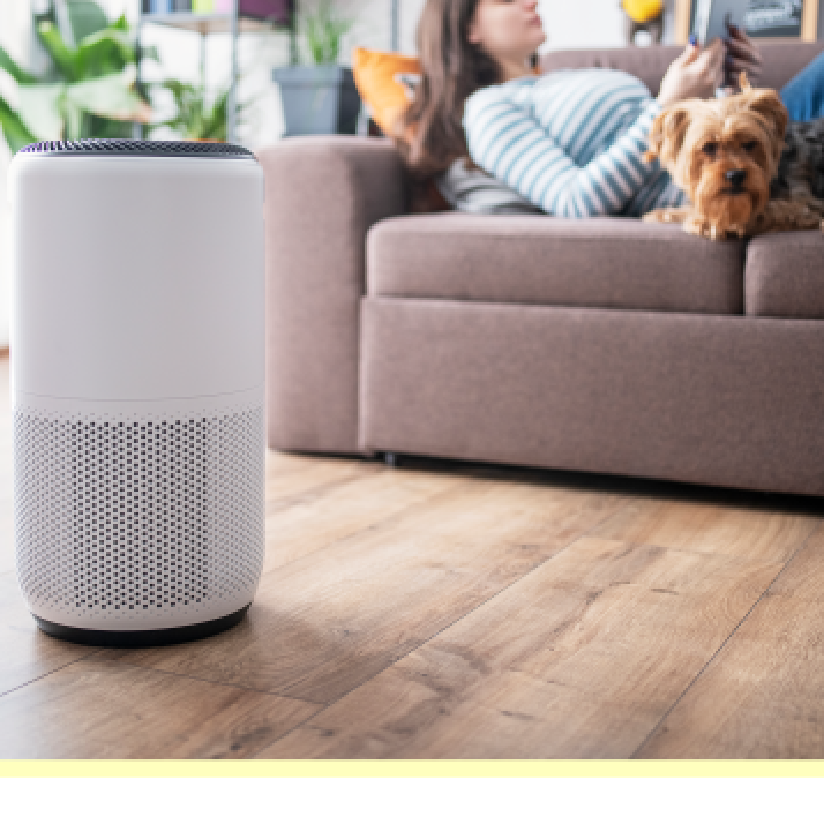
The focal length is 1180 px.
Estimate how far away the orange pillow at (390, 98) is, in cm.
269.7
